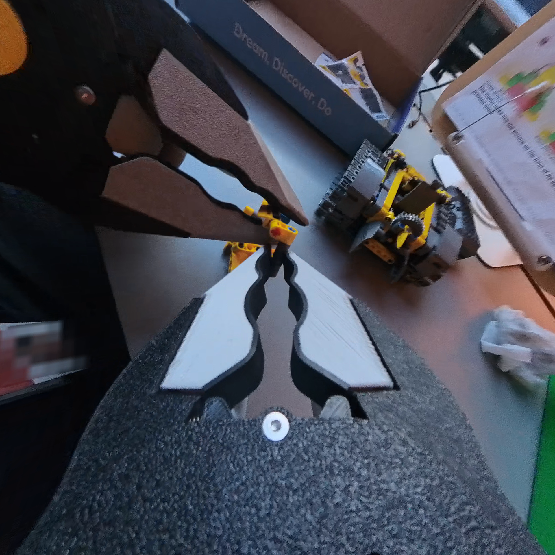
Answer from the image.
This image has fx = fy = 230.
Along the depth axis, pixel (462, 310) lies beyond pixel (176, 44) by 215 mm.
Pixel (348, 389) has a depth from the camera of 63 mm.
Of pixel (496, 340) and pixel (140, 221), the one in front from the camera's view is pixel (140, 221).
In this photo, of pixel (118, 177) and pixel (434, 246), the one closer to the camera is pixel (118, 177).
